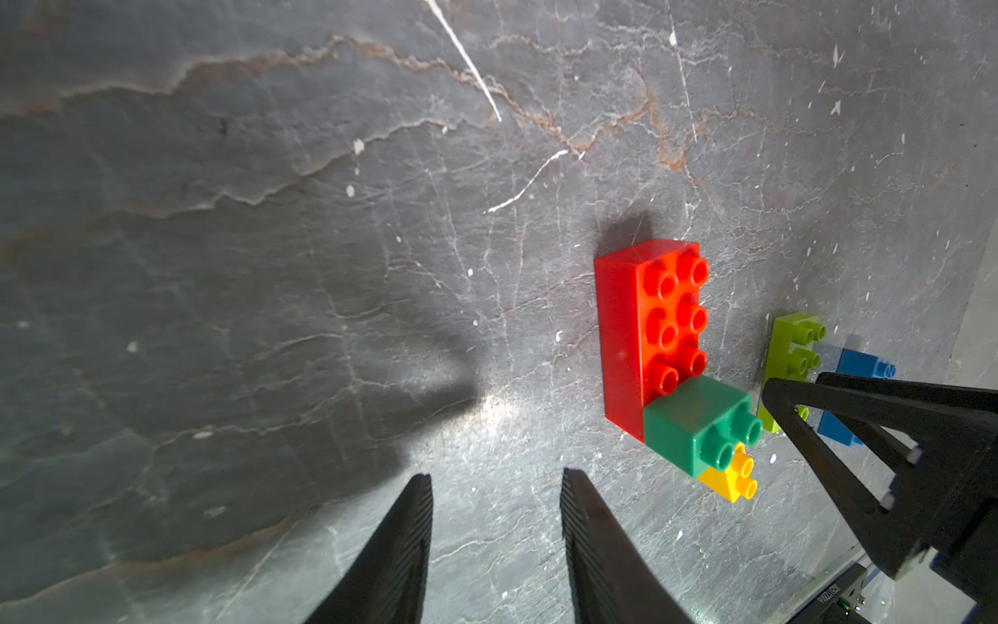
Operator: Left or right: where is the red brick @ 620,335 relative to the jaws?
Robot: Right
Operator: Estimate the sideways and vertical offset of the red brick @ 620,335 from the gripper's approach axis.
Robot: Right 0.043 m / up 0.023 m
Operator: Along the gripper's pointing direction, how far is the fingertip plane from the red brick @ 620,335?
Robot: 0.042 m
